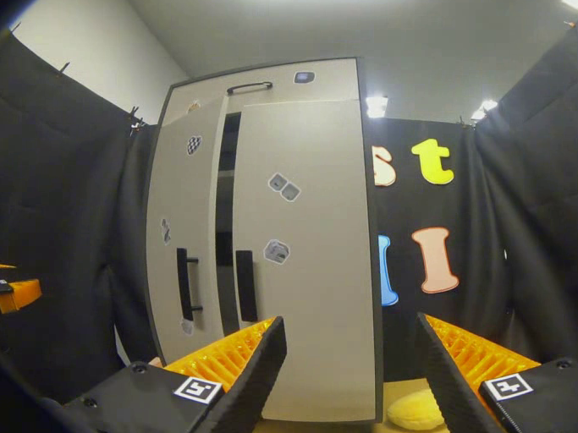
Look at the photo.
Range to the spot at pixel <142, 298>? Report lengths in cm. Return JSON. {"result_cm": 102.2}
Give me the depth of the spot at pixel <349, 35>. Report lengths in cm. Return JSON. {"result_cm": 180.9}
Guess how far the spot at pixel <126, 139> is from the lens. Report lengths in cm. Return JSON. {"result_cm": 131.6}
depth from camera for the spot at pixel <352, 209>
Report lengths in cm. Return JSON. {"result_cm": 46.7}
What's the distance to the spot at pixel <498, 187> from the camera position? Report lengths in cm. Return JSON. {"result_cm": 92.8}
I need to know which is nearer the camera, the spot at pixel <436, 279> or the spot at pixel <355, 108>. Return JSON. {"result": "spot at pixel <355, 108>"}
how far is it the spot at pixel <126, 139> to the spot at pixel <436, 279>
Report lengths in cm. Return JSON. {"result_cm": 176.9}
